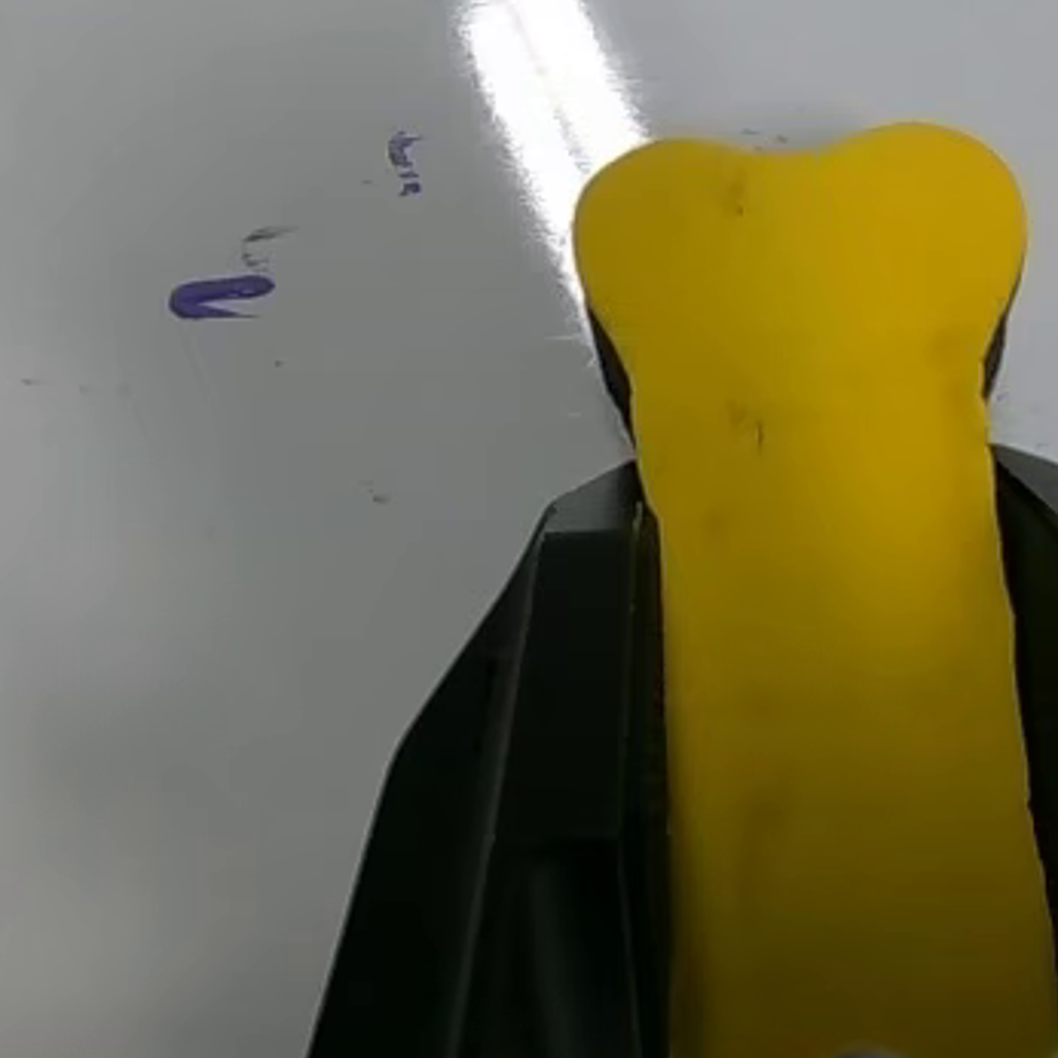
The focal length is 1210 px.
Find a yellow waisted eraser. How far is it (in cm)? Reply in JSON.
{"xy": [799, 310], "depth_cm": 9.1}
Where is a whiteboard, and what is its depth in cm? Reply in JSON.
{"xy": [114, 576], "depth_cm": 10.5}
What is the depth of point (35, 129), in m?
0.11
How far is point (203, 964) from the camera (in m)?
0.10
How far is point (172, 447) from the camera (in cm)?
10.8
